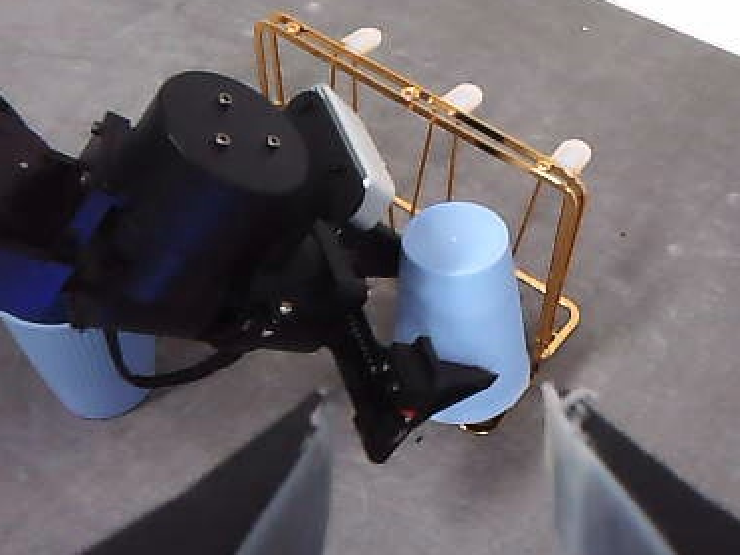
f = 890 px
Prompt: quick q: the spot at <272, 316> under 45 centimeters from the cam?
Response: Yes

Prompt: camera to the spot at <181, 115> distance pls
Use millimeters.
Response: Estimated at 318 millimeters.

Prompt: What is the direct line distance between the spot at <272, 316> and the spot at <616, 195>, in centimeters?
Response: Around 41.1 centimeters.

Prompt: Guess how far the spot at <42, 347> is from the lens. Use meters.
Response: 0.482 meters from the camera.

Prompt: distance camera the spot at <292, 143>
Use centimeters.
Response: Estimated at 34.5 centimeters.

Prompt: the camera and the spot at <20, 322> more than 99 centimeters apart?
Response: No

